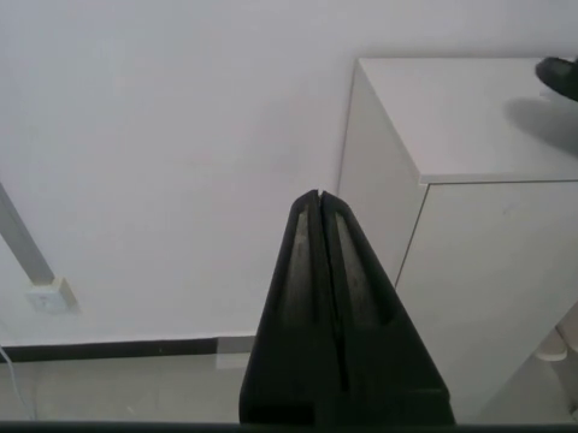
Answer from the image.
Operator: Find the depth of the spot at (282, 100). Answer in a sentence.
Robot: I'd say 640mm.
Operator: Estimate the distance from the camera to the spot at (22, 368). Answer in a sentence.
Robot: The spot at (22, 368) sits about 1077mm away.
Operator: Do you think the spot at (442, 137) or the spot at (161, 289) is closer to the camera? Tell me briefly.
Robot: The spot at (442, 137), I think.
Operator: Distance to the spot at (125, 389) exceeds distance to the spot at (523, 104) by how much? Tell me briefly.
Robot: Something like 565mm.
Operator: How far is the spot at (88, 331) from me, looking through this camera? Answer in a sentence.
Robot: I'd estimate 1033mm.
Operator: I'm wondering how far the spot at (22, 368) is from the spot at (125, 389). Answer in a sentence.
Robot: It's about 306mm.
